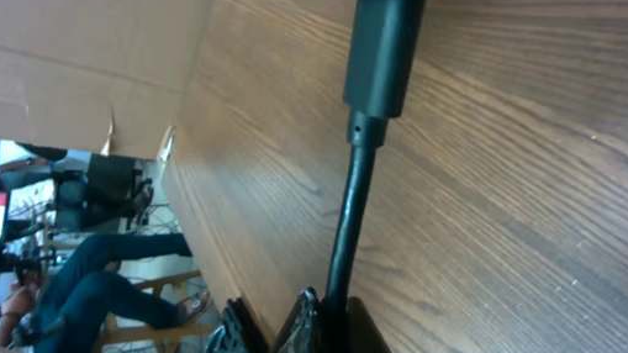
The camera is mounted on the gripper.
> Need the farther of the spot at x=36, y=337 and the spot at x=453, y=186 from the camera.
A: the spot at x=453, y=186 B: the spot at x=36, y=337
B: the spot at x=36, y=337
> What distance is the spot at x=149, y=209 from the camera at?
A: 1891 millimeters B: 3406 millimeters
B: 3406 millimeters
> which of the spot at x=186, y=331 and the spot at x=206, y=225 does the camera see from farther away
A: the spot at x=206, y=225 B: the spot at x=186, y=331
B: the spot at x=186, y=331
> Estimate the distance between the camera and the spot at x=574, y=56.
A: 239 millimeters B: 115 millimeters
A: 239 millimeters
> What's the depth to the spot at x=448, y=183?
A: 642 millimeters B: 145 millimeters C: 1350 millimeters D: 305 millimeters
D: 305 millimeters
